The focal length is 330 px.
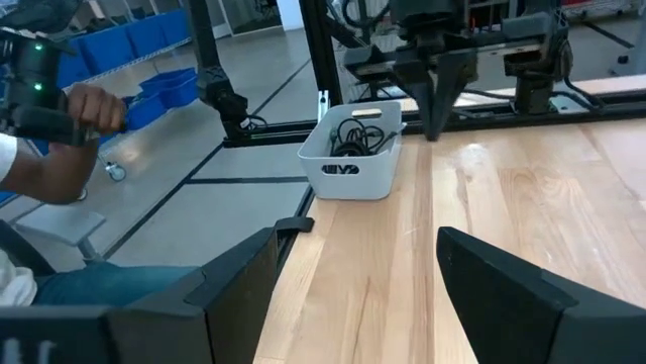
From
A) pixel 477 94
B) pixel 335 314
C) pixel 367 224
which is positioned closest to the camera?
pixel 335 314

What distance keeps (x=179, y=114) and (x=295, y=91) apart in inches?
58.35

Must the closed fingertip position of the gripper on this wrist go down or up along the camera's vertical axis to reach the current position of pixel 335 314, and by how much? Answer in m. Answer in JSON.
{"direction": "down", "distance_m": 0.122}

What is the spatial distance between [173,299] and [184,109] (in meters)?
4.403

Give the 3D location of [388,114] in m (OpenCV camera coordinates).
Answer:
(0.117, -0.124, 0.592)

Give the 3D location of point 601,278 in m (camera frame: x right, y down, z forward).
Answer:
(0.273, 0.094, 0.317)

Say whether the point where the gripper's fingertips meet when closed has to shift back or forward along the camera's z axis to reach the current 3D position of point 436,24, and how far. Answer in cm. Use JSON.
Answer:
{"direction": "forward", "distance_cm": 18.5}

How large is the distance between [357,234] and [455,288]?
351mm

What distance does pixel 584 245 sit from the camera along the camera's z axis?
351 millimetres

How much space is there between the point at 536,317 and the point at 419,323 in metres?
0.286

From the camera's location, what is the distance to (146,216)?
7.044ft

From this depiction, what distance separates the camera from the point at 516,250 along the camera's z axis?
1.195 ft

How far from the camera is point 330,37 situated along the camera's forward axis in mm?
570

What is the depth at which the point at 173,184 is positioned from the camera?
2.443 meters

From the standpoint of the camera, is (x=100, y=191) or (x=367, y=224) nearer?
(x=367, y=224)

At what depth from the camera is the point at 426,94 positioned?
0.312 m

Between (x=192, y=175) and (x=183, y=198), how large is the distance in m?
0.324

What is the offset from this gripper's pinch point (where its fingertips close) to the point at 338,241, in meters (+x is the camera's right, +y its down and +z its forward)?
(0.010, 0.059, 0.330)

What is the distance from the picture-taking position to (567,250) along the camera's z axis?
350 mm

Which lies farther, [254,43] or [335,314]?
[254,43]

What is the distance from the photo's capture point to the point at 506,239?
0.380 metres

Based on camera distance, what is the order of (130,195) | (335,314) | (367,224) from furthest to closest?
1. (130,195)
2. (367,224)
3. (335,314)

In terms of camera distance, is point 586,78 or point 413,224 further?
point 586,78

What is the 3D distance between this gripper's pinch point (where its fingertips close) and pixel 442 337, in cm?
25.2

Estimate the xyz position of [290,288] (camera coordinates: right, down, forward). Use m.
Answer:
(-0.040, 0.126, 0.390)

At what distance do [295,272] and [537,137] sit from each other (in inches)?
17.75

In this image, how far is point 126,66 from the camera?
279.2 centimetres
